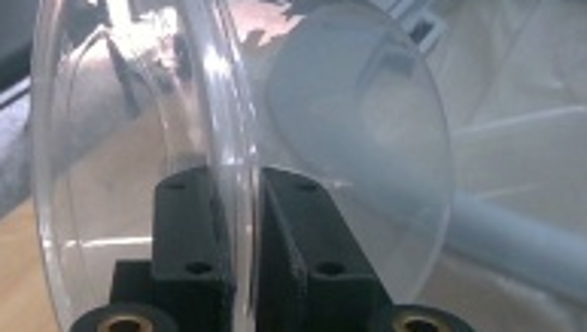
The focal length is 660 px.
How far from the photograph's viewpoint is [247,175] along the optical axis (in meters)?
0.102

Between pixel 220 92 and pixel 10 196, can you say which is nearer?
pixel 220 92

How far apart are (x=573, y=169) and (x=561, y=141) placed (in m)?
0.014

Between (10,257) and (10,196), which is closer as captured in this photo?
(10,257)

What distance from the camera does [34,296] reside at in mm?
444

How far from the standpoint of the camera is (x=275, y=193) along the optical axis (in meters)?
0.101

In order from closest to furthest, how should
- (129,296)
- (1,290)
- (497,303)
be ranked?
(129,296)
(497,303)
(1,290)

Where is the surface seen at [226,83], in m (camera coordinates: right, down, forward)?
(-0.011, -0.013, 0.103)

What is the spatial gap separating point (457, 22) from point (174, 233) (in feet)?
0.825

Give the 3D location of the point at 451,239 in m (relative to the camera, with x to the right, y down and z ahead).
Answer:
(0.040, 0.019, 0.180)

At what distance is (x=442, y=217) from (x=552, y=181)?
0.169 meters

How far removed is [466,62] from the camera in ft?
1.085

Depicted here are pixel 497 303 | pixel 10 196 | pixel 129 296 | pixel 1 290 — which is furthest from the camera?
pixel 10 196

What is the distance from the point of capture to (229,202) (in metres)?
0.101

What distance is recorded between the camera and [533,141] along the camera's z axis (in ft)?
1.097

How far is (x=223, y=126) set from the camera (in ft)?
0.335

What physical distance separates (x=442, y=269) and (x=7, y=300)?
355 mm

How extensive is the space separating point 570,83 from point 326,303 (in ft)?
0.939

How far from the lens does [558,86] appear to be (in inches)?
13.22

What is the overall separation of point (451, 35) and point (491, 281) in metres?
0.165

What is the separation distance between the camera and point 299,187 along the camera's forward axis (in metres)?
0.105

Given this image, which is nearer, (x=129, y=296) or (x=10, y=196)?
(x=129, y=296)

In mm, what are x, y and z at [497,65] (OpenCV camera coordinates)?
(93, -46, 334)
